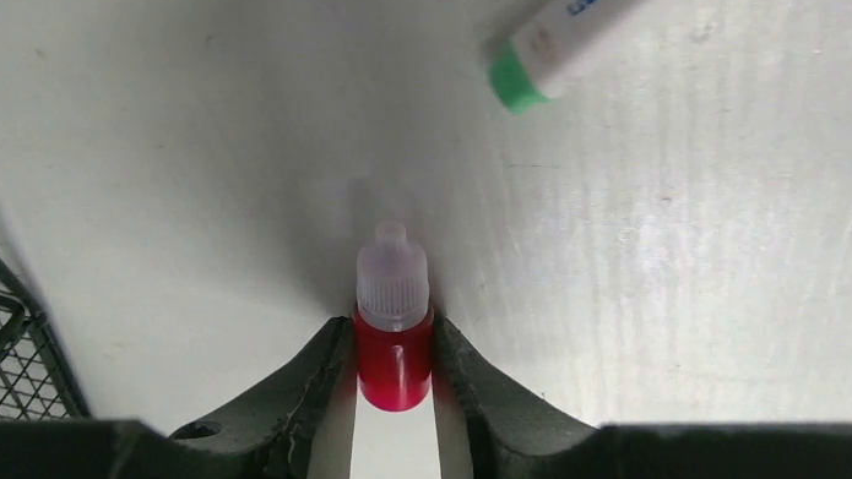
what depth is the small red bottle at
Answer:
Its depth is about 12.6 cm.
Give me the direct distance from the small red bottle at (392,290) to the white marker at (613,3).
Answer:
7.4 cm
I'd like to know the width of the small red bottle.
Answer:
Something like 2.0 cm.
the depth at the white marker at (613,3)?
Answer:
Roughly 7.6 cm.
